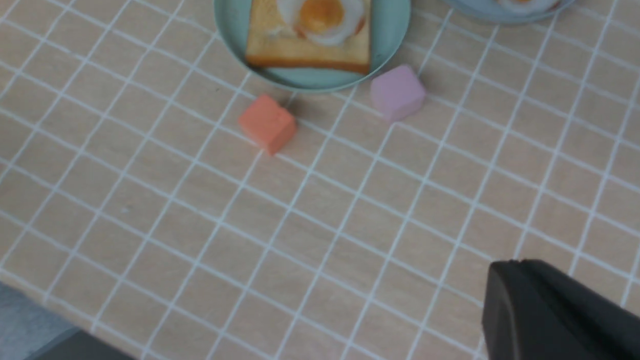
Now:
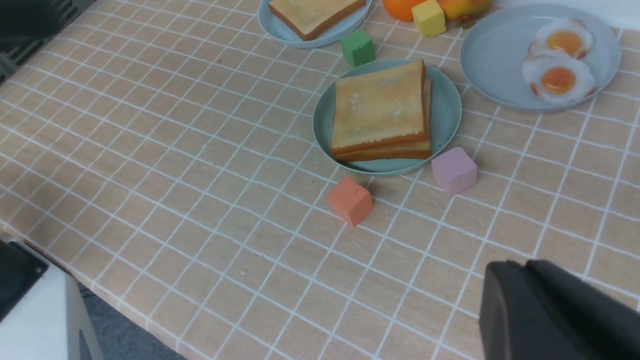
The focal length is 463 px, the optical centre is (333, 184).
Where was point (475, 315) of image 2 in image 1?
[410, 268]
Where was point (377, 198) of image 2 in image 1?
[301, 121]
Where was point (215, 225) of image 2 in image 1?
[81, 142]
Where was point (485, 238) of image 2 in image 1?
[425, 179]
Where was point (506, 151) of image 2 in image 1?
[456, 69]
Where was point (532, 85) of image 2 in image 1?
out of view
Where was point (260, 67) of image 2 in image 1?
out of view
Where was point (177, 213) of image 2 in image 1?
[23, 122]
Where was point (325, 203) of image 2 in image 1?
[234, 122]
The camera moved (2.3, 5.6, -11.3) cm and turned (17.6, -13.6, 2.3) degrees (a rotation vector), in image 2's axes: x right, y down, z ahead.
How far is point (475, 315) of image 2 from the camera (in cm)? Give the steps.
In image 1: (410, 268)
Lens distortion: small
With the camera's turn undone = (410, 268) rotated by (-17.6, 13.6, -2.3) degrees = (555, 437)
Parallax in y = 437 − 315 = 122 px
Pixels from centre = 437 − 184 = 253 px
Depth = (focal length × move down − pixels from centre × move ahead) ÷ parallax = (463 × 5.6 − 253 × (-11.3)) ÷ 122 = (2592.8 − (-2858.9)) ÷ 122 = 5451.7 ÷ 122 = 44.7 cm
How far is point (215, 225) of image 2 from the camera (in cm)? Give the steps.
In image 1: (81, 142)
Lens distortion: small
With the camera's turn undone = (81, 142) rotated by (-17.6, 13.6, -2.3) degrees = (208, 291)
Parallax in y = 291 − 225 = 66 px
Pixels from centre = 291 − 184 = 107 px
Depth = (focal length × move down − pixels from centre × move ahead) ÷ parallax = (463 × 5.6 − 107 × (-11.3)) ÷ 66 = (2592.8 − (-1209.1)) ÷ 66 = 3801.9 ÷ 66 = 57.6 cm
